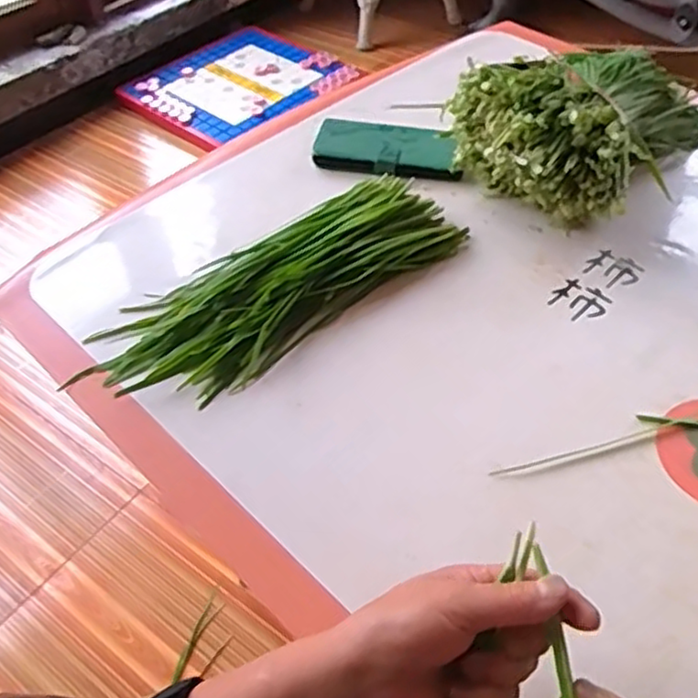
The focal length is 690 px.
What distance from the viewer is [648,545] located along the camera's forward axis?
0.46 m

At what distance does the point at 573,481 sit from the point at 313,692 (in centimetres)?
24.4

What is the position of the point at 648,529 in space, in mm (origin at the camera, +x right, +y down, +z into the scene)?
(203, 122, 467)

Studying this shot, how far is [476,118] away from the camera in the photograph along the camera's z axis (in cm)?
65.4

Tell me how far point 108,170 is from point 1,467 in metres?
1.02

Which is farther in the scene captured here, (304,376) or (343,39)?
(343,39)

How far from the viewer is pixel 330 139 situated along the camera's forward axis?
74.9cm

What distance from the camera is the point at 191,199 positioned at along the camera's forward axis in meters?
0.73

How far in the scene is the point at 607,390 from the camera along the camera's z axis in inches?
21.36

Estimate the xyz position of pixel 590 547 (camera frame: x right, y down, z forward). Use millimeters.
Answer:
(161, 133, 461)

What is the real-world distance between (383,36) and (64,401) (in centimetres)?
162.4

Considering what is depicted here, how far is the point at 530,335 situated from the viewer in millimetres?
581

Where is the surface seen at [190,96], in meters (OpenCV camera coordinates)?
(-0.482, -0.766, 2.094)

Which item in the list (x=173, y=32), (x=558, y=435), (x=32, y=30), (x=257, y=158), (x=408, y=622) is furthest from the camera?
(x=173, y=32)

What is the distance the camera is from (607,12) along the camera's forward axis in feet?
7.63

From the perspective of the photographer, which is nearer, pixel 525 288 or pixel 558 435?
pixel 558 435

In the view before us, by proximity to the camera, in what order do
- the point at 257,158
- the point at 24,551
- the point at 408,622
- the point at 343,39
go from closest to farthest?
the point at 408,622 → the point at 257,158 → the point at 24,551 → the point at 343,39

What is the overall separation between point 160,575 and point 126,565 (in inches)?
2.55

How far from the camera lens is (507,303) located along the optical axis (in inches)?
23.77

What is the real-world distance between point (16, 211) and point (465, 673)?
6.171 ft

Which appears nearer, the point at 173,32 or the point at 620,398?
the point at 620,398

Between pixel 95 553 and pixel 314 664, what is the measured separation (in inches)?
39.01

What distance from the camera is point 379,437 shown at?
1.715ft
